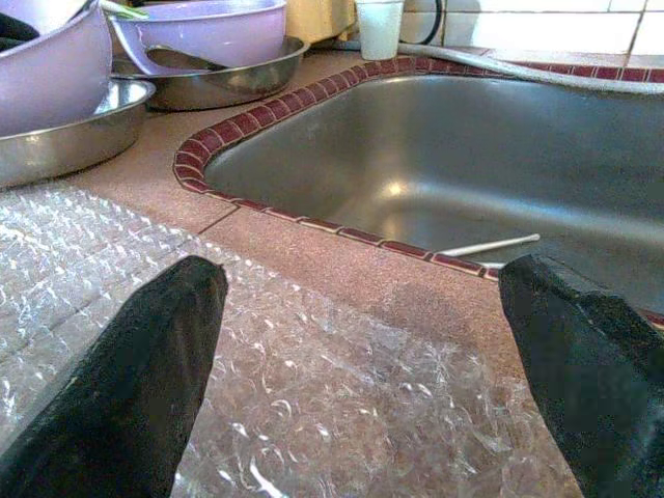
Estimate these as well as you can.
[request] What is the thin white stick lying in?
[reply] The metal sink
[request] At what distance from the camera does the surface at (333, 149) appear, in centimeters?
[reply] About 39.9 centimeters
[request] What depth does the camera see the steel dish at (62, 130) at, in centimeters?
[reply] About 20.2 centimeters
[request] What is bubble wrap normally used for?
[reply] It is used to cushion and protect fragile things during packing or shipping.
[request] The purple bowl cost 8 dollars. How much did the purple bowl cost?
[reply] 8 dollars
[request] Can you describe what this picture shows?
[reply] A gripper's two black fingers reach over a tiled counter covered partly in bubble wrap, beside a metal sink, with purple and steel bowls in the background.
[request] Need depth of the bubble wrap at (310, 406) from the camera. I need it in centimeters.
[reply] About 10.5 centimeters
